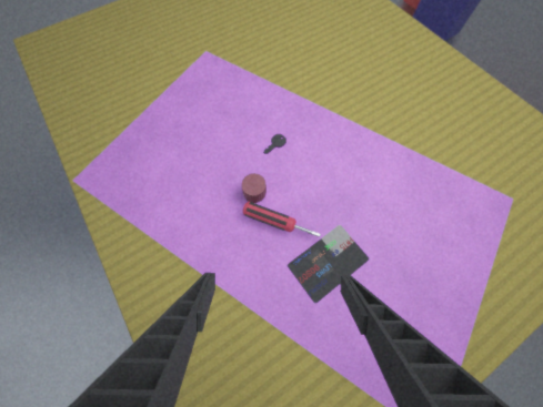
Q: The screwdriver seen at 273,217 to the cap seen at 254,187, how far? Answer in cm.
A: 4.4 cm
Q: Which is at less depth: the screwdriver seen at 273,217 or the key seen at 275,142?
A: the screwdriver
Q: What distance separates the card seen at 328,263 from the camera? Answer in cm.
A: 34.8 cm
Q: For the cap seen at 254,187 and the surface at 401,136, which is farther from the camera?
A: the surface at 401,136
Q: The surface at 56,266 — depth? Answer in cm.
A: 123.6 cm
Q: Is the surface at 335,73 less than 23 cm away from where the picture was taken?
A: no
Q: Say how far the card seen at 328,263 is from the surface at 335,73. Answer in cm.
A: 30.9 cm
